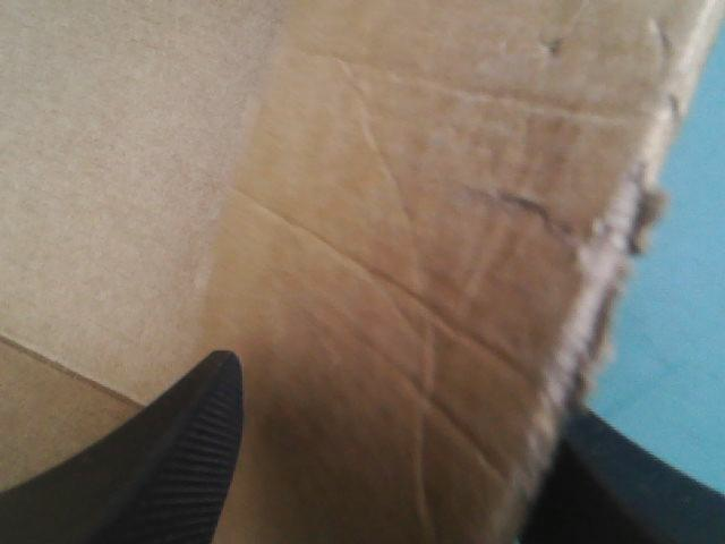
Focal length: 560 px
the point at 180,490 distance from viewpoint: 9 centimetres
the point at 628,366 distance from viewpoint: 18 centimetres
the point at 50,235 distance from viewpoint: 21 centimetres
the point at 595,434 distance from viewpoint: 9 centimetres
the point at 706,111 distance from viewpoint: 18 centimetres
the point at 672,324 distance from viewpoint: 18 centimetres
